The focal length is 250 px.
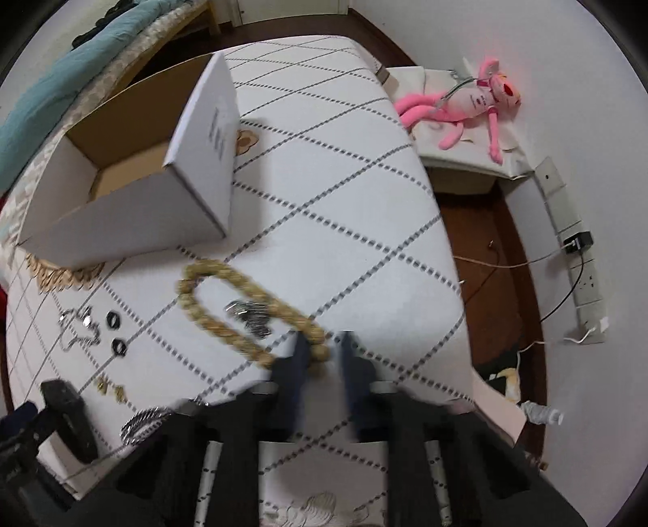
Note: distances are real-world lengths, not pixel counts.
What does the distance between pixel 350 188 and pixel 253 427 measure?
141mm

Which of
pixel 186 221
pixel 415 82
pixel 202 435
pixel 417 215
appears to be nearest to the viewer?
pixel 202 435

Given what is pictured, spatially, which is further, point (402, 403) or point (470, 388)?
point (470, 388)

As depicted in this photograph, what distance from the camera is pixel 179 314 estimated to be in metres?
0.133

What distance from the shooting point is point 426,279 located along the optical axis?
13.6 centimetres

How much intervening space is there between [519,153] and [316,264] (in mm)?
656

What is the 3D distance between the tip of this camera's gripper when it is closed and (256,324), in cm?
3.8

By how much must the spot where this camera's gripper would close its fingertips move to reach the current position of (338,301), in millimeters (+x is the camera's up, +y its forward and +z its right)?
(23, 5, 8)

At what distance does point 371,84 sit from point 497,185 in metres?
0.618

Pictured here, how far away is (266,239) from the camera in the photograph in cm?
14.5

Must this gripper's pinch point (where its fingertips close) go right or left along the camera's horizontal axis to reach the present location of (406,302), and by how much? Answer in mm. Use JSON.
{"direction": "right", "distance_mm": 45}

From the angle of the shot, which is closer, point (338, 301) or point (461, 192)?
point (338, 301)

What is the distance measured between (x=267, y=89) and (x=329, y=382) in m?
0.251

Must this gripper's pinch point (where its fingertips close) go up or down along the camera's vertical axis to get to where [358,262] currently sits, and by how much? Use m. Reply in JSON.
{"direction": "up", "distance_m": 0.044}

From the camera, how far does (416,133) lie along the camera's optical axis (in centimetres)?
47.3

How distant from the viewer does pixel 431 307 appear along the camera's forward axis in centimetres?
13.2

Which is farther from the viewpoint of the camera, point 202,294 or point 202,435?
point 202,294

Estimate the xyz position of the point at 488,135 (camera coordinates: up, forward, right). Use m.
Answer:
(0.372, 0.475, 0.440)

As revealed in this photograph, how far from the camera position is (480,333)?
1.791 feet

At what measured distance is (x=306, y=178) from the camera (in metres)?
0.156

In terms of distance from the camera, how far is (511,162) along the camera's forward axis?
1.498 feet

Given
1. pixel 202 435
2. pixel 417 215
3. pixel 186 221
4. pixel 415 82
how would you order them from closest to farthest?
pixel 202 435 < pixel 186 221 < pixel 417 215 < pixel 415 82

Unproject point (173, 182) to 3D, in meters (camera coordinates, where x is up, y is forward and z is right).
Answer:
(0.039, 0.086, -0.063)

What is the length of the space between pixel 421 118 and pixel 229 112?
0.533 m

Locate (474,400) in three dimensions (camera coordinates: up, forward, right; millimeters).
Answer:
(-106, 164, 130)

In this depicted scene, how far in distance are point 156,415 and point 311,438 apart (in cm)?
9.9

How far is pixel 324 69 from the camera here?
19.8cm
